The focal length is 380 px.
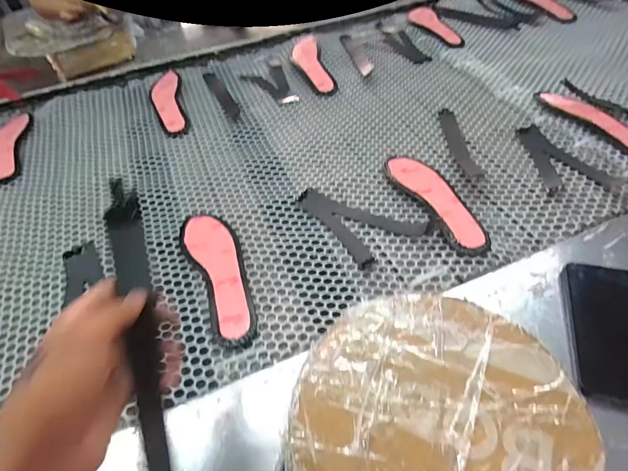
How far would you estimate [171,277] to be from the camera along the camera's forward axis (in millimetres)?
542

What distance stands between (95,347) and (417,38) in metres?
0.979

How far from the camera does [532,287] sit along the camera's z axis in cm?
45.1

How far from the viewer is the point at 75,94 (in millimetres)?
897

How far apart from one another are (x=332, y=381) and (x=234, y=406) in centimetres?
12.6

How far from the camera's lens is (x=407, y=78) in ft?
2.764

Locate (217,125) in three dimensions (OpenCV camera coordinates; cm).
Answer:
(-19.7, -22.5, 78.2)

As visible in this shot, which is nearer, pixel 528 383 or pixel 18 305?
pixel 528 383

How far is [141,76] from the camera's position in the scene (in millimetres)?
941

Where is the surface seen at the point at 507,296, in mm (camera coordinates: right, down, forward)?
(229, 72, 452)

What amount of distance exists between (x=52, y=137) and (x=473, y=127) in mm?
842

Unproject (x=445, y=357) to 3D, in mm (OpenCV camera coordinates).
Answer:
(114, 105, 330)

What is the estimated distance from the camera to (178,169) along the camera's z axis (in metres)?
0.706

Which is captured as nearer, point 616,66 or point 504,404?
point 504,404

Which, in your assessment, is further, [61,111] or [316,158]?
[61,111]

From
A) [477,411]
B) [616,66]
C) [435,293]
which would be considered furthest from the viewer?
[616,66]

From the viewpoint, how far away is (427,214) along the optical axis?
57.2 cm

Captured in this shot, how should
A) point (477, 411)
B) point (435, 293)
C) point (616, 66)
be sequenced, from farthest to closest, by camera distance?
point (616, 66), point (435, 293), point (477, 411)

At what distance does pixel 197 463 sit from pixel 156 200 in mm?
431

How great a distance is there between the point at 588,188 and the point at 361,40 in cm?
64.4

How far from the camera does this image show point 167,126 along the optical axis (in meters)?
0.781

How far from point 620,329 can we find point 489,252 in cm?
16.3

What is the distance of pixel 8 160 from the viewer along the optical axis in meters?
0.754
